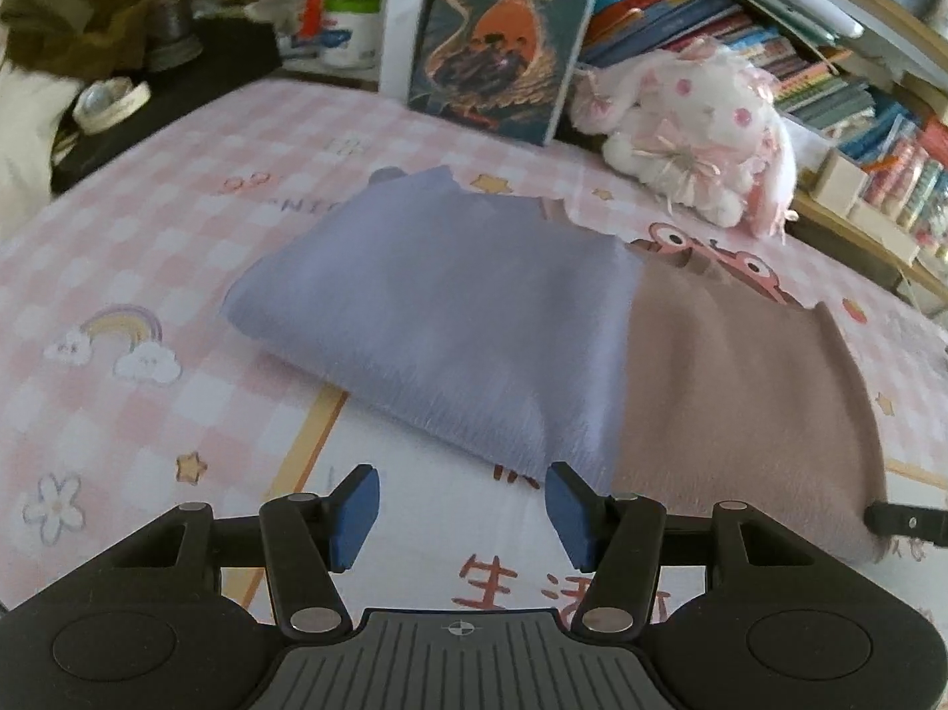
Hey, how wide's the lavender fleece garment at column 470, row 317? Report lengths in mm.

187

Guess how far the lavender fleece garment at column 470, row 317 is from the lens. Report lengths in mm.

246

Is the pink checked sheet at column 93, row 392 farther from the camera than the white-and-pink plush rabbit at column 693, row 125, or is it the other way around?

white-and-pink plush rabbit

